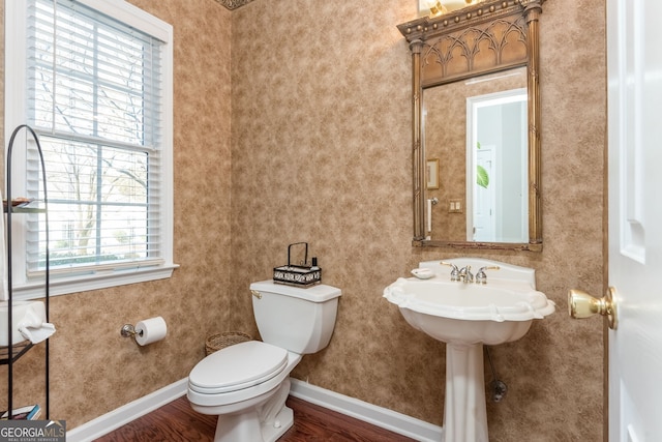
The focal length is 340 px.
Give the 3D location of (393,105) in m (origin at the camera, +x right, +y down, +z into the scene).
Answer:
(0.34, -0.63, 1.86)

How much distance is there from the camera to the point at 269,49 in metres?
2.33

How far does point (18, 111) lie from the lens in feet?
4.97

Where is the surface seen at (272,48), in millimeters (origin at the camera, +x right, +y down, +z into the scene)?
(-394, -1164, 2314)

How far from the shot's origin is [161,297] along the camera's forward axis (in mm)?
2109

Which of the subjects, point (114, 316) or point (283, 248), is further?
point (283, 248)

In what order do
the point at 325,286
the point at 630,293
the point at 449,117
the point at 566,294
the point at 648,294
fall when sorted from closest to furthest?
1. the point at 648,294
2. the point at 630,293
3. the point at 566,294
4. the point at 449,117
5. the point at 325,286

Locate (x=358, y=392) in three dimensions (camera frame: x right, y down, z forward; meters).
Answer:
(0.16, 0.99, 1.99)

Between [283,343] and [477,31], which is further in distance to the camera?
[283,343]

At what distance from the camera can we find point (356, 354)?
1994mm

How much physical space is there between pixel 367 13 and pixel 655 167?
1.91m

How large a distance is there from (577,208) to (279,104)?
1.77 m

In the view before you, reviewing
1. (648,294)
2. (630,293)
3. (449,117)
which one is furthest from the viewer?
(449,117)

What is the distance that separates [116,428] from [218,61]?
7.75 feet

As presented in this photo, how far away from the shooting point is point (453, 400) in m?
1.41

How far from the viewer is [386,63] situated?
1879 mm

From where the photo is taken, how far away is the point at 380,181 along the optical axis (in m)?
1.90

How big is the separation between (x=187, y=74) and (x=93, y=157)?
32.4 inches

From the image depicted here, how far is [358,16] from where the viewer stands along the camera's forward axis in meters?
1.96

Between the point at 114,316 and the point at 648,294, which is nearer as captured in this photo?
the point at 648,294

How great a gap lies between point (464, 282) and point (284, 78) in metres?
1.67

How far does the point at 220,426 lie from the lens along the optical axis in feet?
5.36

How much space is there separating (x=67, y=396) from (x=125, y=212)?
3.15 ft
